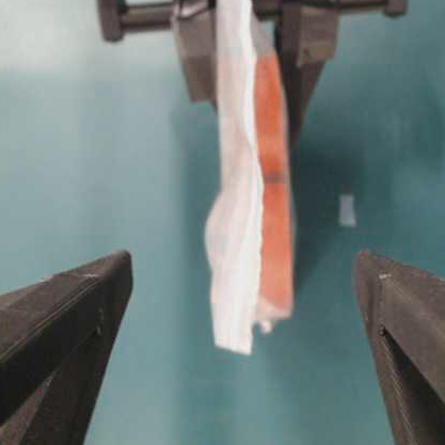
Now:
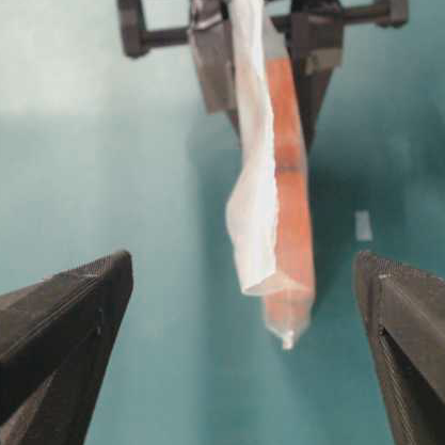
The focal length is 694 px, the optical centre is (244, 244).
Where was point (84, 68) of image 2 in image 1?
[64, 28]
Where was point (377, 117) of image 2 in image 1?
[368, 95]
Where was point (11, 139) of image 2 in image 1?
out of view
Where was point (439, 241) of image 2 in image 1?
[423, 229]
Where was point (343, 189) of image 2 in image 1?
[330, 171]
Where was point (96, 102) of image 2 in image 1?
[76, 67]
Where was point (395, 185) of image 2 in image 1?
[383, 169]
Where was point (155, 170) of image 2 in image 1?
[138, 143]
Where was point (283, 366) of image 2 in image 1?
[262, 350]
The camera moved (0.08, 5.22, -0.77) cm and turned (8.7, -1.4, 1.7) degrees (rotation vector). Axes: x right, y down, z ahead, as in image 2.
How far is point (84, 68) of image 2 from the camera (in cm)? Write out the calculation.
Same point in image 1: (64, 28)
Lens distortion: small
Corrected for the turn = (64, 28) rotated by (-8.7, 1.4, -1.7) degrees = (83, 145)
Shift in y = 145 − 68 = 77 px
Pixels from centre = 145 − 244 = -99 px
Depth = (focal length × move down − pixels from centre × move ahead) ÷ shift = (694 × 5.22 − (-99) × (-0.77)) ÷ 77 = (3622.68 − 76.23) ÷ 77 = 3546.45 ÷ 77 = 46.1 cm
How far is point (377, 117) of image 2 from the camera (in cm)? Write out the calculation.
Same point in image 1: (368, 95)
Lens distortion: small
Corrected for the turn = (368, 95) rotated by (-8.7, 1.4, -1.7) degrees = (380, 198)
Shift in y = 198 − 117 = 81 px
Pixels from centre = 198 − 244 = -46 px
Depth = (focal length × move down − pixels from centre × move ahead) ÷ shift = (694 × 5.22 − (-46) × (-0.77)) ÷ 81 = (3622.68 − 35.42) ÷ 81 = 3587.26 ÷ 81 = 44.3 cm
